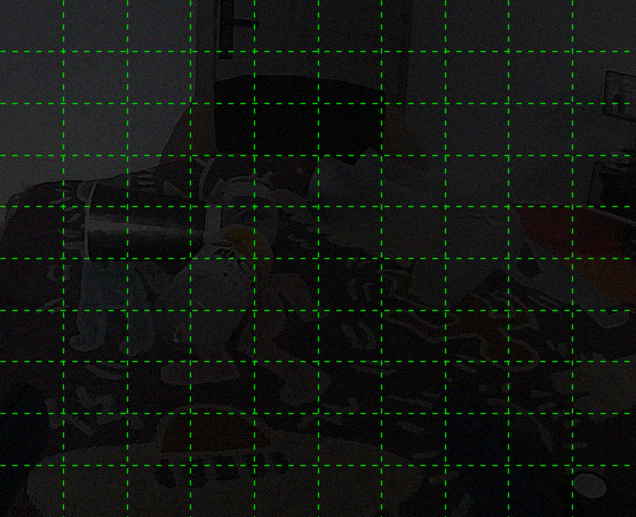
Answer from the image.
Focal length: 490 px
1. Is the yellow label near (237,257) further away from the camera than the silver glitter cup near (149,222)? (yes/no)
no
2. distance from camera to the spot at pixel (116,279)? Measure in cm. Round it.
approximately 46 cm
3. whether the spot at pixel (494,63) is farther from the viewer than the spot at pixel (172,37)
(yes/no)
no
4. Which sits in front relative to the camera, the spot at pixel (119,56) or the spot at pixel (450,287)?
the spot at pixel (450,287)
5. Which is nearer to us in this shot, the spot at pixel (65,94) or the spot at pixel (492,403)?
the spot at pixel (492,403)
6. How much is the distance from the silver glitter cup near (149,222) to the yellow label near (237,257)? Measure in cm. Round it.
approximately 13 cm
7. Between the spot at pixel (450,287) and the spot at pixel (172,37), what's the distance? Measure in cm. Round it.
approximately 165 cm
